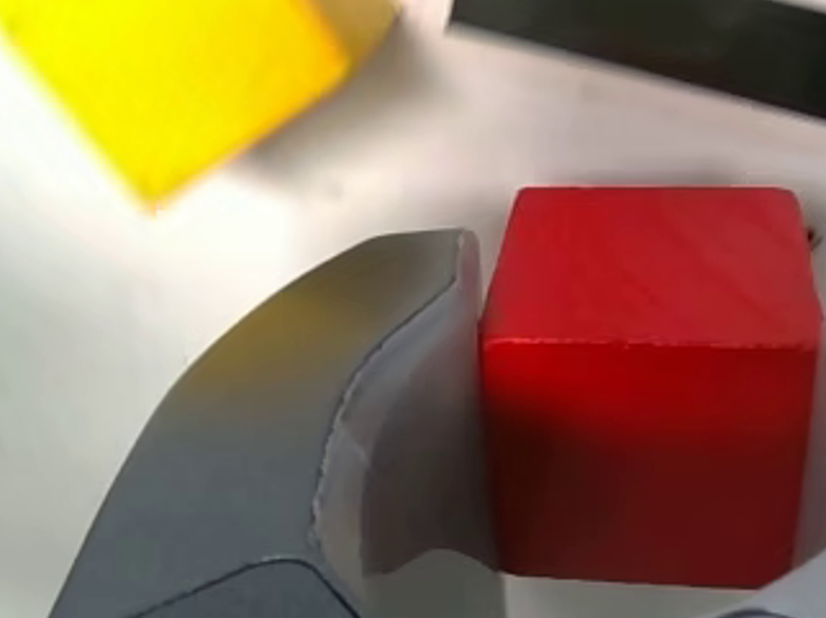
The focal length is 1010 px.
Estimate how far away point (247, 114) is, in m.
0.141
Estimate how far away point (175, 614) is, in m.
0.073
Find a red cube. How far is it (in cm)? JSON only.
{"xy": [650, 375], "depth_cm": 11.5}
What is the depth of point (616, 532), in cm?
12.7
